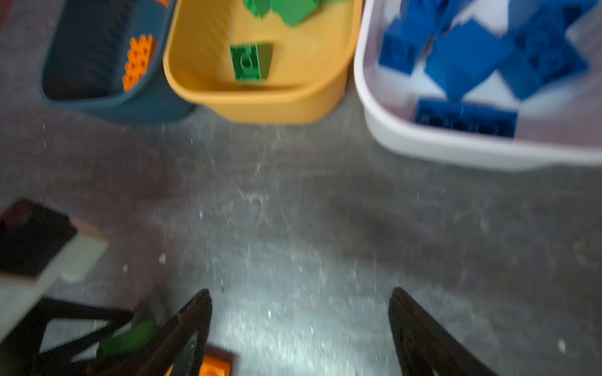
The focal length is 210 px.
Hey, can you tell me if the green block @ (251, 55) is wider than 2 centimeters?
A. No B. Yes
B
Measured from the camera's view, what's the offset of the yellow tub @ (302, 90) from the green block @ (251, 55) in left/right, up/down and forward/back?
A. left 5 centimeters, then up 6 centimeters, then back 7 centimeters B. right 5 centimeters, then down 6 centimeters, then back 7 centimeters C. left 5 centimeters, then down 6 centimeters, then back 7 centimeters D. right 5 centimeters, then up 6 centimeters, then back 7 centimeters
B
in this photo, which way does the white tub @ (383, 85) have to slide to end up at the green block @ (251, 55): right or left?
A. left B. right
A
What camera-frame translation would place the blue block @ (469, 54) exactly where the white tub @ (383, 85) is (left/right, up/down, forward/back)?
A. left 4 centimeters, then down 0 centimeters, then forward 4 centimeters B. right 4 centimeters, then down 0 centimeters, then forward 4 centimeters
A
